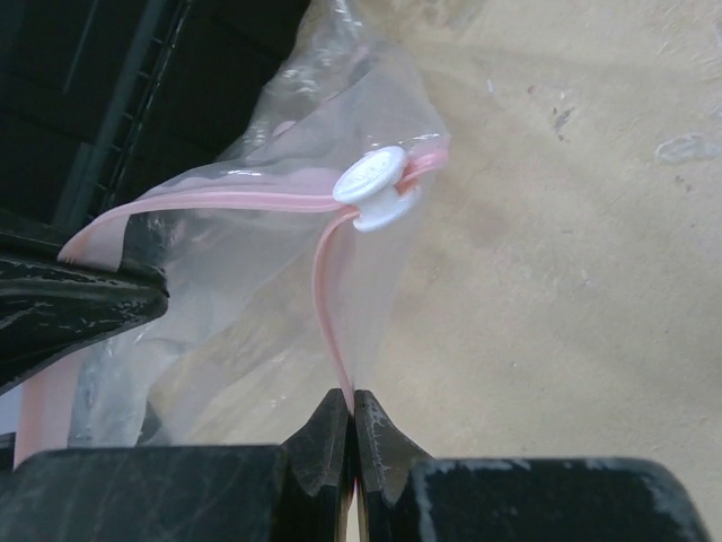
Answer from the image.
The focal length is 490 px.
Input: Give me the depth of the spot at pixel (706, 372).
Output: ~213 millimetres
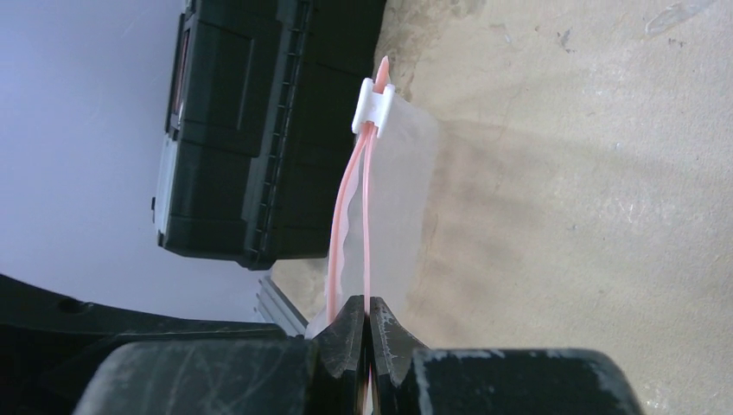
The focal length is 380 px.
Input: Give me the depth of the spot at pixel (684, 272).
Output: ~202 millimetres
